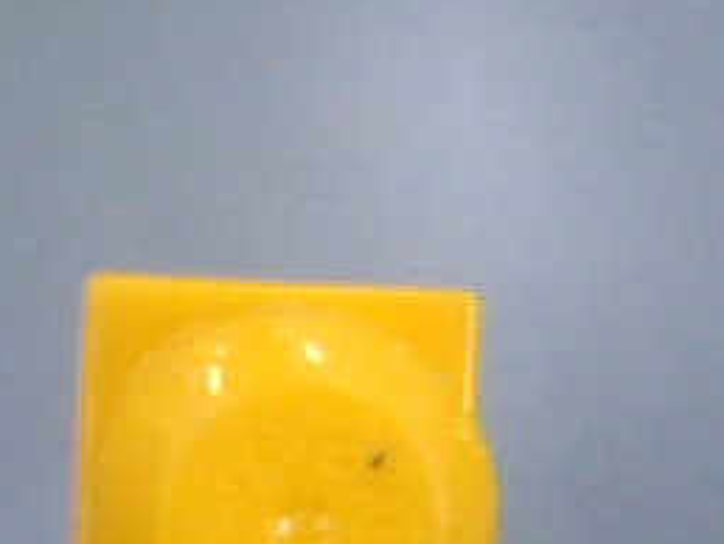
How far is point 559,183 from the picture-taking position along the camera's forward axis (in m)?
1.227

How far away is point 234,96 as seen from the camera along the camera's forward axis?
1.187 m

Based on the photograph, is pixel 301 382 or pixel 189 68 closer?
pixel 301 382

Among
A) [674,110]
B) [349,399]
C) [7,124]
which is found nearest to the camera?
[349,399]

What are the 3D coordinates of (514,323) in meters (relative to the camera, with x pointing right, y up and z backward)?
(0.127, -0.044, -1.175)

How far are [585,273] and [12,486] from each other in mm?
510

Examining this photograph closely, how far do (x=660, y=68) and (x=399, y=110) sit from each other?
24.9 centimetres

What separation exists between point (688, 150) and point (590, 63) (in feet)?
0.381

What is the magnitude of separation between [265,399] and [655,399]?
1.109 m

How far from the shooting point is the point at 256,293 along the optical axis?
11.7 cm

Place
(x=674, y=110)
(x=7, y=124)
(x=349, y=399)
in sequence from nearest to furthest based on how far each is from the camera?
1. (x=349, y=399)
2. (x=7, y=124)
3. (x=674, y=110)

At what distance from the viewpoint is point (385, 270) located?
1.148 meters

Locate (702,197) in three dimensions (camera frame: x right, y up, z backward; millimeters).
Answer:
(297, 64, -1253)

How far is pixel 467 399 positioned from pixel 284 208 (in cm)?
105.1

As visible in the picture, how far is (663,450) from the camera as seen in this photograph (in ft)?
3.823

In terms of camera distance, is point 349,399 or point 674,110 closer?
point 349,399

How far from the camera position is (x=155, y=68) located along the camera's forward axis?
118.0cm

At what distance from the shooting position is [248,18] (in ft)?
3.987

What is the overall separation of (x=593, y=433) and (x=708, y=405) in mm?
105

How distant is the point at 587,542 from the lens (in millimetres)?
1125

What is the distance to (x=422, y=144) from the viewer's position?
121.2 cm

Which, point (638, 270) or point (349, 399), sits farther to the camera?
point (638, 270)

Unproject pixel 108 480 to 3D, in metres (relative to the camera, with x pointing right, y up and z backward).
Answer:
(-0.020, -0.017, -0.111)
